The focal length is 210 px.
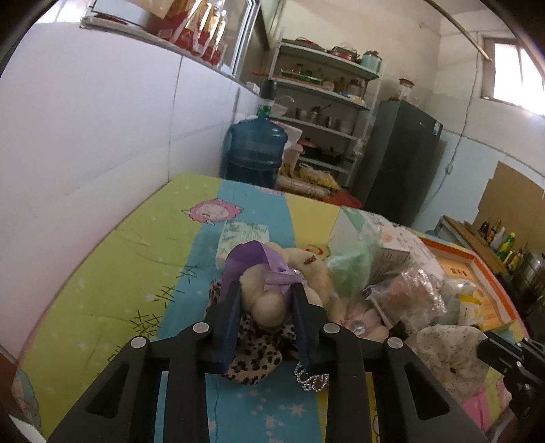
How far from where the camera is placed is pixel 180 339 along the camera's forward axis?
71 mm

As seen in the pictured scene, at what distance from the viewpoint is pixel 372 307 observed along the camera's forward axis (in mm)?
171

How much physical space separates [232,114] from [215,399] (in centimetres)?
95.9

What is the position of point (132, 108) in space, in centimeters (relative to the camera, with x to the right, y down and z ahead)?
(-19.2, -17.6, 21.0)

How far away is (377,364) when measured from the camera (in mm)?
62

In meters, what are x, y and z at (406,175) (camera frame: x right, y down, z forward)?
(1.328, -0.558, 1.665)

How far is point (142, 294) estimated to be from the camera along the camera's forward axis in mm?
164

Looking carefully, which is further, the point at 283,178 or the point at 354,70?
the point at 354,70

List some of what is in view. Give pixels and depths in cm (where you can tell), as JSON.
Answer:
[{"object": "purple ribbon", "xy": [281, 277], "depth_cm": 11.6}, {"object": "leopard-print cloth", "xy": [255, 354], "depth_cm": 12.6}, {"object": "tissue pack", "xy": [244, 239]}, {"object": "blue water jug", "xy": [255, 150]}]

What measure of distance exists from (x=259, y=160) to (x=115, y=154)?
2.458 ft

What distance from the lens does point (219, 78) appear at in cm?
50.7

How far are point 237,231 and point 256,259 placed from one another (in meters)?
0.111

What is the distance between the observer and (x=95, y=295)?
0.143m

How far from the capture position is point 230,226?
24.1 cm

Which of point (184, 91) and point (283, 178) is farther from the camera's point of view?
point (283, 178)

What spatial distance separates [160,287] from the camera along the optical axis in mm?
177

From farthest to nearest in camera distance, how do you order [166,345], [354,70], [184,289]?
[354,70] → [184,289] → [166,345]

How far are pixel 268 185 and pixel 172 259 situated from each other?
83.6cm
